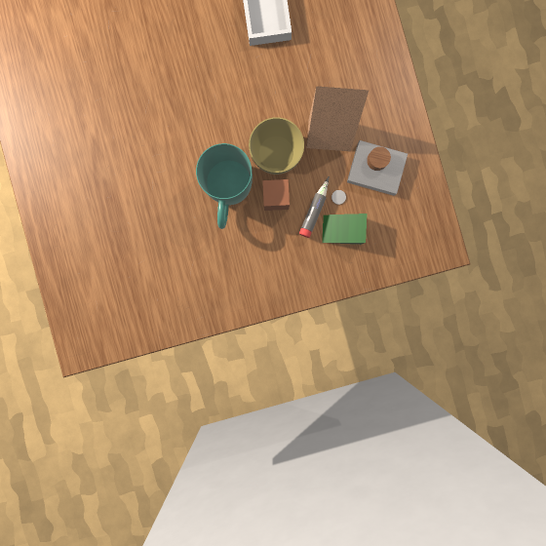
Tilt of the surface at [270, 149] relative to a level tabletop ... 0 degrees
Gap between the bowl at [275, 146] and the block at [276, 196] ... 1 cm
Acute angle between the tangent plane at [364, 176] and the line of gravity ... 90 degrees
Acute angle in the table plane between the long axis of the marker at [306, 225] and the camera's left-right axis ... 67 degrees
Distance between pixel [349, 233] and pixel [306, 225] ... 7 cm
